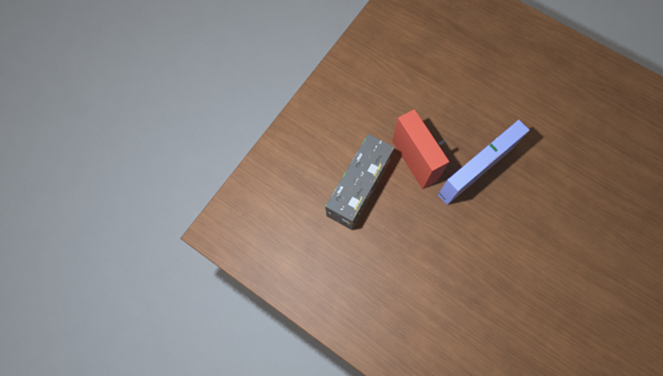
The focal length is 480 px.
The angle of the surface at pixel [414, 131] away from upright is 90°.
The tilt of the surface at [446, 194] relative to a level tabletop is 90°.
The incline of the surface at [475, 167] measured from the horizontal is 0°.
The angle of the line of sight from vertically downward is 17°.
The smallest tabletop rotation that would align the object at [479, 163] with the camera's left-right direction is 40°.
